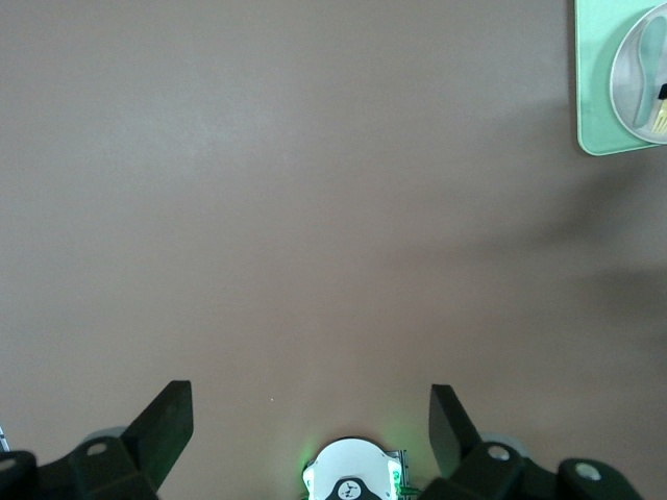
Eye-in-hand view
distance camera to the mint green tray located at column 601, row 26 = 58.3 centimetres
